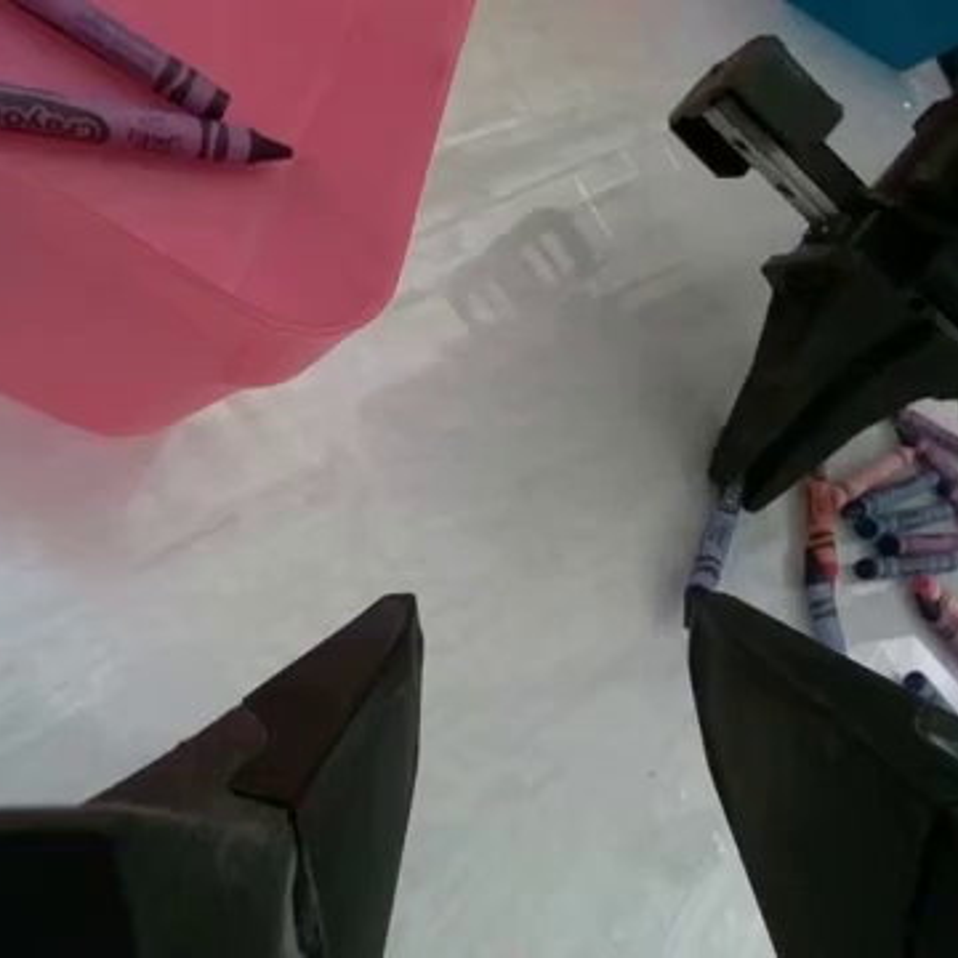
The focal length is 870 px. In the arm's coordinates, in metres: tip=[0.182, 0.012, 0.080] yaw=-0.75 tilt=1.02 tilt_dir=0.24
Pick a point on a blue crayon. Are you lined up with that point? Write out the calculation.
Blue crayon: pixel (868, 528)
Going straight down, the gripper lands at: (226, 723)
Error right in the picture: about 0.246 m
Error up in the picture: about 0.100 m
Picture right, in the arm's axes = (cos(yaw), sin(yaw)) = (cos(-0.75), sin(-0.75)) = (0.732, -0.682)
Picture up, in the arm's axes = (-sin(yaw), cos(yaw)) = (0.682, 0.732)
Move = error right * picture right + error up * picture up = 0.246 * (0.732, -0.682) + 0.100 * (0.682, 0.732) = (0.248, -0.095) m
New position = tip + move = (0.182, 0.012) + (0.248, -0.095) = (0.430, -0.083) m
Distance to move = sqrt(0.248^2 + (-0.095)^2) = 0.266 m
Lined up (within 0.02 m)? 0.266 >= 0.02, so no
